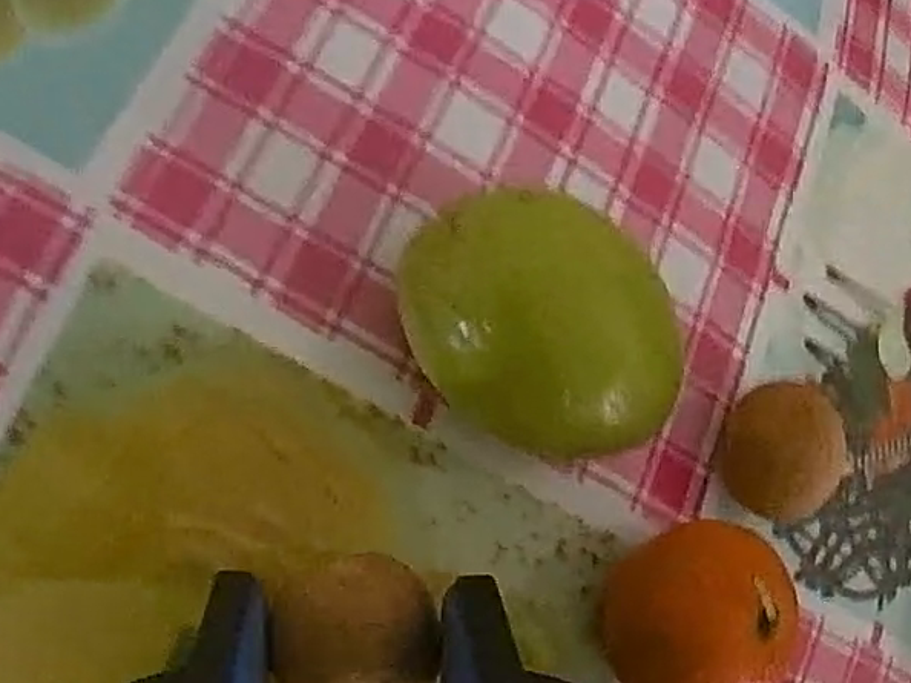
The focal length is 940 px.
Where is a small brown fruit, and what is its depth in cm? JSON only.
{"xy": [351, 623], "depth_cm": 12.1}
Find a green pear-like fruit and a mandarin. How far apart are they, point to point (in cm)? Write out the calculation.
Green pear-like fruit: pixel (539, 320), depth ≈ 13.2 cm
Mandarin: pixel (700, 619), depth ≈ 14.0 cm
Difference across the image ≈ 5.6 cm
Depth difference = 14.0 - 13.2 = 0.8 cm
Distance = √(difference across the image² + depth difference²) = √(5.6² + 0.8²) = 5.7 cm
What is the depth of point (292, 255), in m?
0.155
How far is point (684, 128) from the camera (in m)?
0.188
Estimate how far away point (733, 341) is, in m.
0.183
